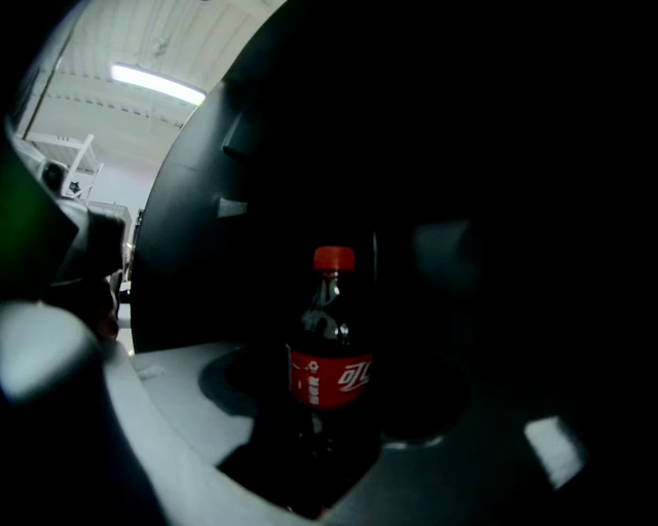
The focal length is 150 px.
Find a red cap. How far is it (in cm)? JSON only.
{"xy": [333, 259], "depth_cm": 9.9}
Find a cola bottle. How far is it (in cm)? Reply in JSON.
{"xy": [331, 344], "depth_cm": 7.2}
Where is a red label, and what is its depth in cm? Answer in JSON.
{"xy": [331, 378], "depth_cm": 6.9}
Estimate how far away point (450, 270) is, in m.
0.21
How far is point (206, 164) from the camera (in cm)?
8.9
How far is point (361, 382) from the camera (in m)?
0.07
